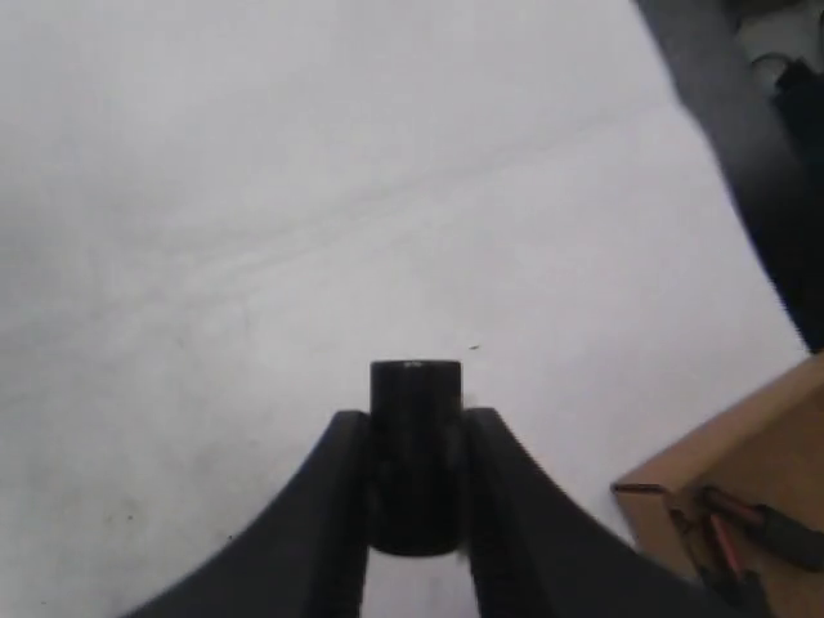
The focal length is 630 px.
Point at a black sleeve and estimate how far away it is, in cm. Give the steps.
Position in the image: (415, 386)
Edges: (416, 361), (416, 556)
Size in pixels = 556 - 361 = 195 px
True size ≈ 3.2 cm
Distance from the camera = focal length × true size / size in pixels = 630 × 3.2 / 195 = 10.3 cm
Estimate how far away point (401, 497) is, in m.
0.11
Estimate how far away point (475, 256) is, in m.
0.36
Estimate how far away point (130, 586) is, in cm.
26.9
